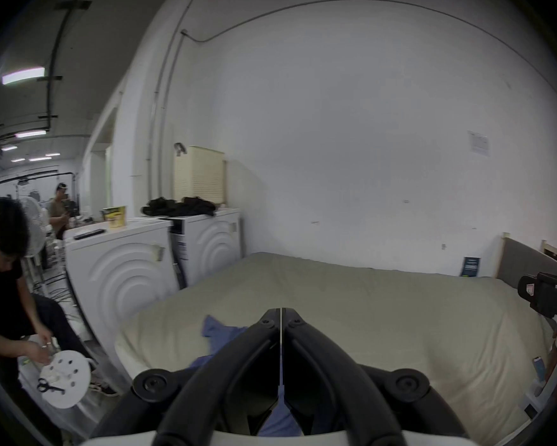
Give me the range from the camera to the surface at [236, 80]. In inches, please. 45.5 in
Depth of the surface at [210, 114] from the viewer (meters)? 1.207 m
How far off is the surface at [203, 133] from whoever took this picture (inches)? 48.6 in
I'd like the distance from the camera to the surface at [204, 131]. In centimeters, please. 123.2 cm
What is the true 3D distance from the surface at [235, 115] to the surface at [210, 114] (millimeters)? 212 mm
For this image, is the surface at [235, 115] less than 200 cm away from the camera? yes
